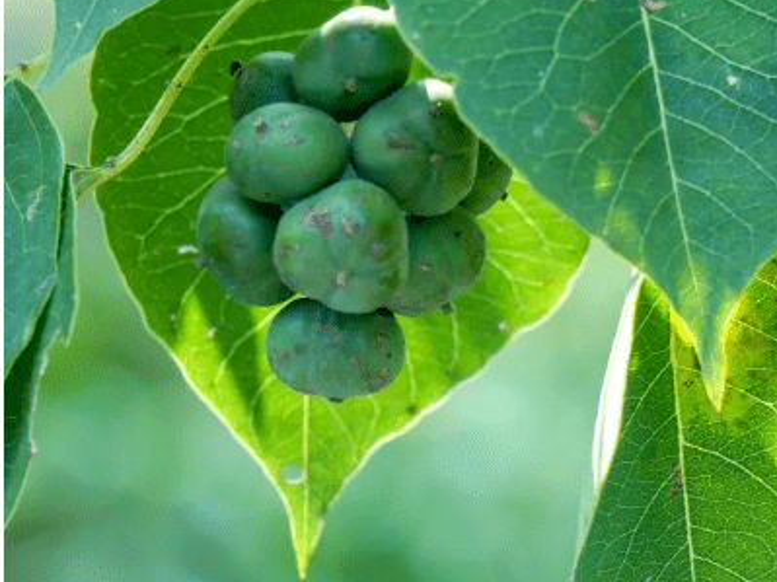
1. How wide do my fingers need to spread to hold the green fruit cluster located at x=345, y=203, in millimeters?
27 mm
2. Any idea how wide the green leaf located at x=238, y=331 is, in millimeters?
45 mm
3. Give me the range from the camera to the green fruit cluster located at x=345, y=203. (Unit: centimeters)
20.3 cm
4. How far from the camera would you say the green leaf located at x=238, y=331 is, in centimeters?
25.6 cm
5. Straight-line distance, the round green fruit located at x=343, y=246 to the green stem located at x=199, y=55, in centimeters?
3.1 cm
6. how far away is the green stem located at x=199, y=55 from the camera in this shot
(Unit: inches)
8.8 in
